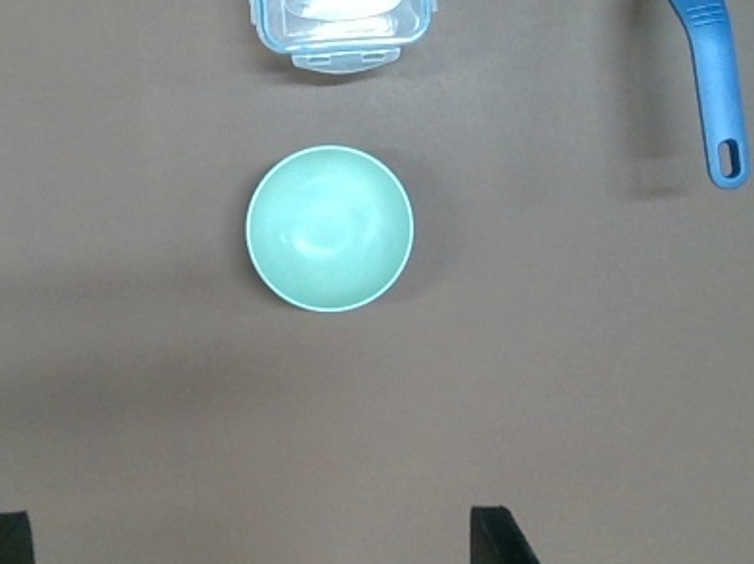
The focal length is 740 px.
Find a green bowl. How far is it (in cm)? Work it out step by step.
Location: (328, 220)
Edge pixels: (245, 228), (412, 228)
Apparent size = 412 - 245 = 167 px
Physical size ≈ 13.9 cm
Depth = focal length * physical size / apparent size = 740 * 13.9 / 167 = 61.6 cm
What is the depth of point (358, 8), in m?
0.57
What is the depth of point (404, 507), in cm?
66.9
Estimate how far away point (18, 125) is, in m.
0.63
